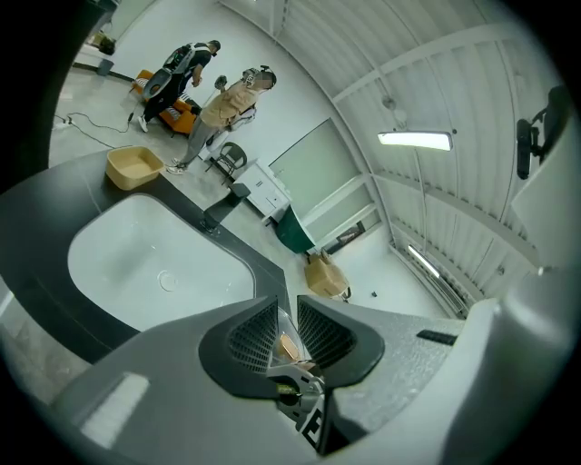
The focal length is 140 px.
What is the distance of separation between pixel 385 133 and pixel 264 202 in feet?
7.835

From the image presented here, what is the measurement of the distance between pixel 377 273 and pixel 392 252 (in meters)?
1.031

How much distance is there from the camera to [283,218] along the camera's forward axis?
10.005 ft

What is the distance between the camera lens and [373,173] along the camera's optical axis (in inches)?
113.78

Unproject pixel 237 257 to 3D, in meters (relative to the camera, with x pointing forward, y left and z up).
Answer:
(0.465, 0.181, -0.099)

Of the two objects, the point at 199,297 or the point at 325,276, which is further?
the point at 325,276

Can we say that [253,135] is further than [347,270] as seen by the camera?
No

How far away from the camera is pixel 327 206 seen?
348.9 cm

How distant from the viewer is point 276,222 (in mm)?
3405

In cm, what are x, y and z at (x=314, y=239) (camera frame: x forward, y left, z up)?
(407.8, -78.8, -29.5)

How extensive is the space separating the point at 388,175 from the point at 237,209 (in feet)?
10.698

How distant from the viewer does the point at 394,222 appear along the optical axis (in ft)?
11.693

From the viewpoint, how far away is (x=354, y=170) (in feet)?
10.437

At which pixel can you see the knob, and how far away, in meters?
(289,346), 0.272 meters

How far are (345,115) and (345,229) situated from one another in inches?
114.63

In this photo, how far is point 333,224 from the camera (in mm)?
3910

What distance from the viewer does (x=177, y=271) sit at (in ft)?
0.939

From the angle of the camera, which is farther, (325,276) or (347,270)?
(347,270)
